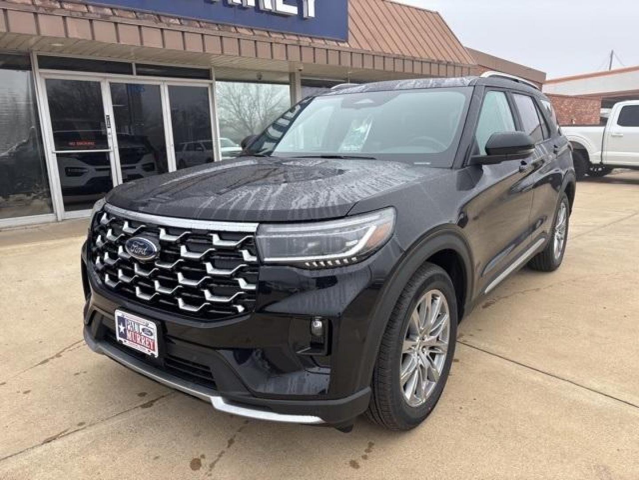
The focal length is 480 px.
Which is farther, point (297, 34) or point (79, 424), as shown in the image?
point (297, 34)

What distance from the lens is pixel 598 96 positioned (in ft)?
93.8

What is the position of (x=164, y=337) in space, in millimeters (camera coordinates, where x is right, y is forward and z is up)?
(-677, 2121, -425)

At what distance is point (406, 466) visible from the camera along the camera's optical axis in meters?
2.17

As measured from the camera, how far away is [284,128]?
12.2 feet

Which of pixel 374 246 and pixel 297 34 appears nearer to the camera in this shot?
pixel 374 246

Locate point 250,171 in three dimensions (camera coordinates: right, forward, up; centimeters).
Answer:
(-38, 271, 38)

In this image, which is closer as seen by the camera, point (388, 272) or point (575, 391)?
point (388, 272)

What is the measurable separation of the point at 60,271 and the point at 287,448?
3.85 m

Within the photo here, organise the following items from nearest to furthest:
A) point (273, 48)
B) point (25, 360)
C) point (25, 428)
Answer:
point (25, 428) < point (25, 360) < point (273, 48)

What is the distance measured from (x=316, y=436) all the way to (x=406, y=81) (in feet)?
8.43

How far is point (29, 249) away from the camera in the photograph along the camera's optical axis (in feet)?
19.9

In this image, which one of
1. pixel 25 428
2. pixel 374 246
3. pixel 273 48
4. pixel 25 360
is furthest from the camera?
pixel 273 48

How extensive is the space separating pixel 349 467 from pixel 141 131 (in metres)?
7.84

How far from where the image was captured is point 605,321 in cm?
369

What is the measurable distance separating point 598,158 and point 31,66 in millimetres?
12665

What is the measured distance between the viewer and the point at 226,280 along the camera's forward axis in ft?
6.42

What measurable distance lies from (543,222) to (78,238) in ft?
19.0

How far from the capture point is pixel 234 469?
85.6 inches

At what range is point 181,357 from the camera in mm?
2090

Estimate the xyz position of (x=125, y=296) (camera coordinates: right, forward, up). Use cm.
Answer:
(-93, 232, -27)

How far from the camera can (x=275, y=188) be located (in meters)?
2.22

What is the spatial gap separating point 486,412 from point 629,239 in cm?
508
